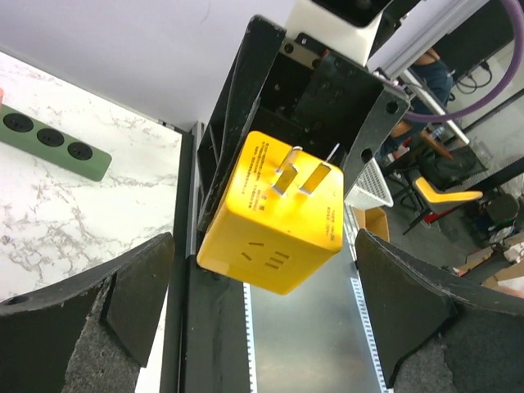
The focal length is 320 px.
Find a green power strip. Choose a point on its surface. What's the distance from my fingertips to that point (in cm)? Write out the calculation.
Where the fingertips would meet: pixel (263, 237), depth ≈ 14.9 cm
Green power strip: pixel (24, 133), depth ≈ 48.0 cm
Ahead = object depth - fingertip depth = 48.0 - 14.9 = 33.1 cm
Right of the fingertips ≈ -36.4 cm
Down from the fingertips ≈ -11.6 cm
Distance = sqrt(ahead^2 + right^2 + down^2) = sqrt(33.1^2 + (-36.4)^2 + (-11.6)^2) = 50.5 cm
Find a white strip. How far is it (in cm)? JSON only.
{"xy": [251, 363], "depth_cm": 53.4}
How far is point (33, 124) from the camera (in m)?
0.497
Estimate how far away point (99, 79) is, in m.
0.694
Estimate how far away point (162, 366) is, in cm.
45.2
